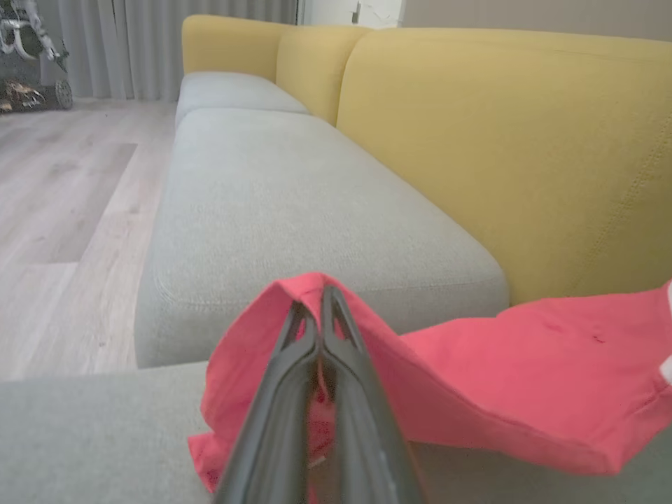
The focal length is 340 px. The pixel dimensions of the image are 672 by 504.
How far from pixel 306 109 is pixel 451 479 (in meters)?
1.545

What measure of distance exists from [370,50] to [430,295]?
0.946m

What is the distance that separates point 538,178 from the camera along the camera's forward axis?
1.848 ft

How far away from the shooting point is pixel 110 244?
1026mm

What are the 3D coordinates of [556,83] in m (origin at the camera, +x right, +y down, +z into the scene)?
(0.343, -0.263, 0.549)

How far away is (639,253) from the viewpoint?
1.654 ft

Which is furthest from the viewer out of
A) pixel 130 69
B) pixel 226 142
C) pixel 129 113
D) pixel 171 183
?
pixel 130 69

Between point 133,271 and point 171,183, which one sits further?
point 133,271

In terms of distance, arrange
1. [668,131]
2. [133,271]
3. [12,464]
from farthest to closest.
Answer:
[133,271] → [668,131] → [12,464]

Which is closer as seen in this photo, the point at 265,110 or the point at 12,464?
the point at 12,464

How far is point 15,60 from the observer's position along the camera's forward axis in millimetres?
2150

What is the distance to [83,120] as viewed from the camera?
7.171 ft

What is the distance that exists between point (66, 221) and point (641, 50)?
4.889 ft

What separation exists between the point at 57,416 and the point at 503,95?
29.79 inches

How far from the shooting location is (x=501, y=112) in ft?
2.080

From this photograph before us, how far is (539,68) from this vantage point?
58.2 centimetres

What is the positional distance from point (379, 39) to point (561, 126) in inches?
30.79

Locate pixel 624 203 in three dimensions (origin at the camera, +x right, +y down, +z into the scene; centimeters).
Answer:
(38.7, -6.5, 47.0)

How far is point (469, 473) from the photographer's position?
0.729 ft

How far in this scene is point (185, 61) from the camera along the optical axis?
7.602ft

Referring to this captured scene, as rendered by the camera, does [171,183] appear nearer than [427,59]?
Yes

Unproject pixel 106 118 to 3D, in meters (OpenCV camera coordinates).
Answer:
(-1.594, -0.933, 2.297)

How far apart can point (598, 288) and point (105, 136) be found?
7.790 ft
